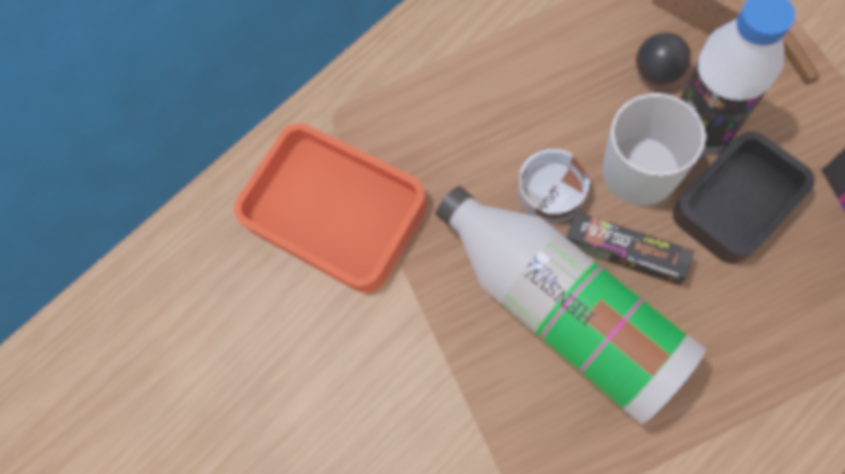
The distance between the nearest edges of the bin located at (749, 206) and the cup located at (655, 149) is 0.7 cm.
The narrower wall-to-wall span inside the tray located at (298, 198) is 8.7 cm.
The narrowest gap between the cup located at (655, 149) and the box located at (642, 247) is 2.7 cm.
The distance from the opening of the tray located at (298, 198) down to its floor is 1.9 cm.
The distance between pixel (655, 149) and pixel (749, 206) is 8.2 cm.
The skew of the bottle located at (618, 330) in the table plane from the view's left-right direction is 43 degrees.
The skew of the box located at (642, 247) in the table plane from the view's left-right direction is 22 degrees.
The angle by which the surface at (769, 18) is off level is 0 degrees.
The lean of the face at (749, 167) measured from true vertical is 89 degrees.
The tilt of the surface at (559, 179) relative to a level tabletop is 1 degree.
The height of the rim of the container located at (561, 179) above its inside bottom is 2.3 cm.
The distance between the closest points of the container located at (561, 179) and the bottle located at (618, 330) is 1.1 cm.
